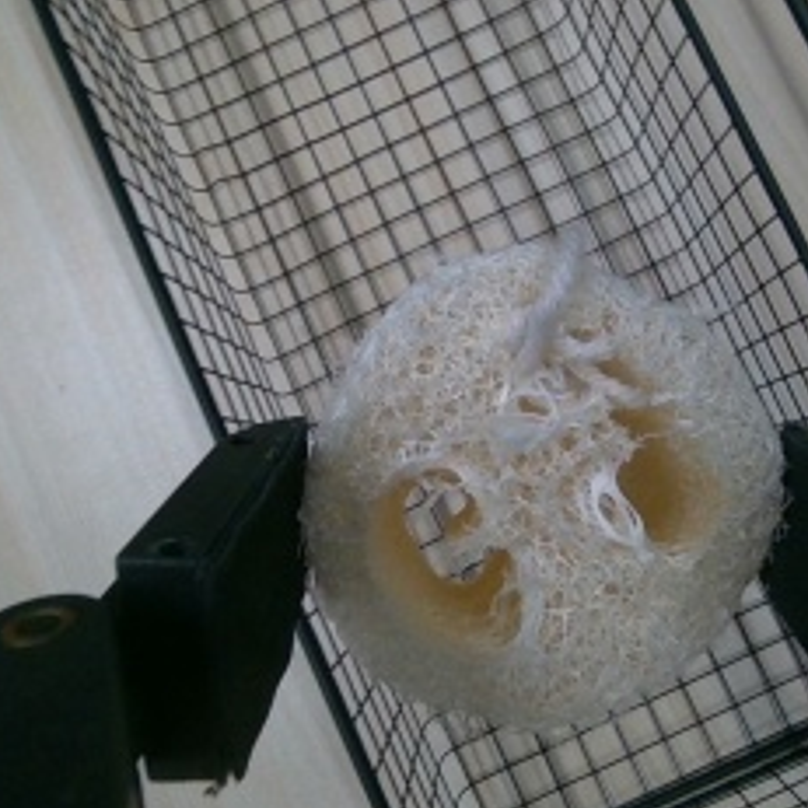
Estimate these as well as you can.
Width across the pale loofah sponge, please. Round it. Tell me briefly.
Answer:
I'd estimate 5 cm.
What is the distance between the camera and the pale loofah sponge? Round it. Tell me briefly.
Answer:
The camera is 8 cm from the pale loofah sponge.
